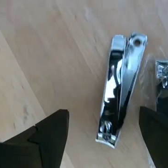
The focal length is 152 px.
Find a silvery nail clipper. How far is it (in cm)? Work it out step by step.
Pixel: (118, 88)
Edges: (102, 142), (131, 35)
Size in pixels = √((131 - 102)² + (142 - 35)²) = 111 px
Actual size ≈ 7.7 cm
Depth = focal length · actual size / size in pixels = 152 · 7.7 / 111 = 10.5 cm
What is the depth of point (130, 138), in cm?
10.9
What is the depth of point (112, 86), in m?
0.10
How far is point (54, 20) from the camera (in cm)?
10.8
